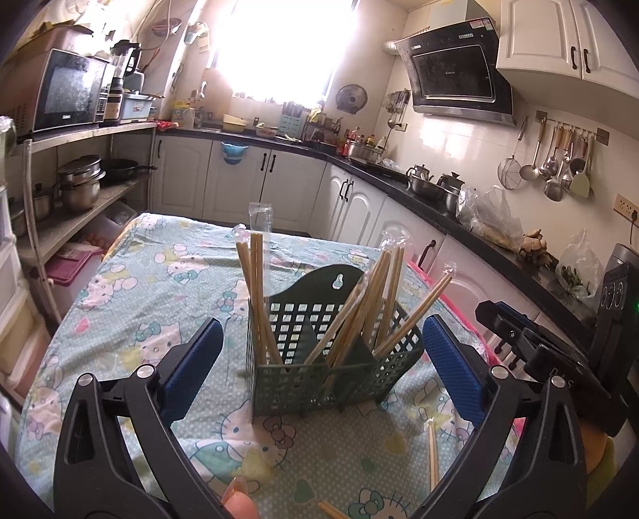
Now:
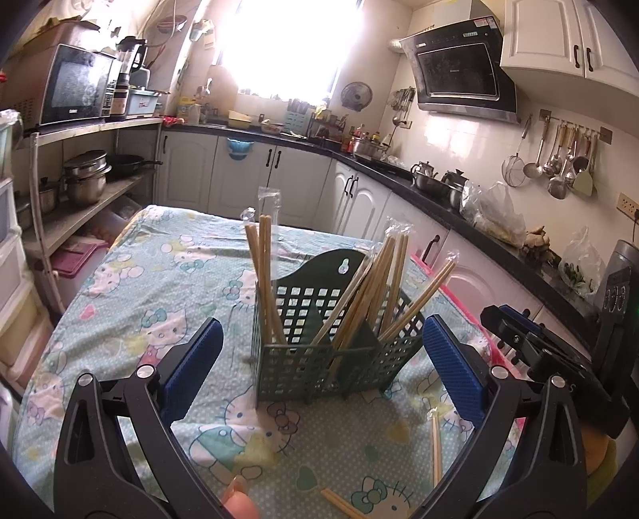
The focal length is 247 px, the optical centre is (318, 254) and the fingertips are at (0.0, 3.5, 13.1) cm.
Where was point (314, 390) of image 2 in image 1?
[310, 404]
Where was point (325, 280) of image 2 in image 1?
[319, 295]
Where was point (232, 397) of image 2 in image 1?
[228, 412]
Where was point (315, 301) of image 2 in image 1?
[309, 316]
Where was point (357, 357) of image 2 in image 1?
[352, 372]
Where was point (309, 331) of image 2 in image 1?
[303, 345]
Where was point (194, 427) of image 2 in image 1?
[191, 443]
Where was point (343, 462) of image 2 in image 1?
[340, 475]
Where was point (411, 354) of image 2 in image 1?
[407, 367]
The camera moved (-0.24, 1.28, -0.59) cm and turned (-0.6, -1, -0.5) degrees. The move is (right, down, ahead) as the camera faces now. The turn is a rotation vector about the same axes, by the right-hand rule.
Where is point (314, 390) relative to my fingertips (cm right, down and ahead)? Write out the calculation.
Match in image 1: (310, 404)
Lens distortion: too large to triangulate
Depth by eye ≈ 23.9 cm
Right of the camera ≈ -0.5 cm
Down from the camera ≈ 14.7 cm
Offset = (right, down, depth) − fingertips = (-0.5, 14.7, 23.9) − (0.0, 3.5, 13.1) = (-0.5, 11.2, 10.8) cm
Between the fingers? no
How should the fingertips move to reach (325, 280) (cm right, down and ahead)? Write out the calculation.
Match in image 1: (319, 295)
Lens distortion: too large to triangulate
Depth by eye ≈ 25.4 cm
Right of the camera = (x − centre x) × depth / focal length = (325 − 318) × 25.4 / 247 = 0.7 cm
Down from the camera = (y − centre y) × depth / focal length = (280 − 254) × 25.4 / 247 = 2.7 cm
Offset = (right, down, depth) − fingertips = (0.7, 2.7, 25.4) − (0.0, 3.5, 13.1) = (0.7, -0.8, 12.3) cm
Between the fingers? no
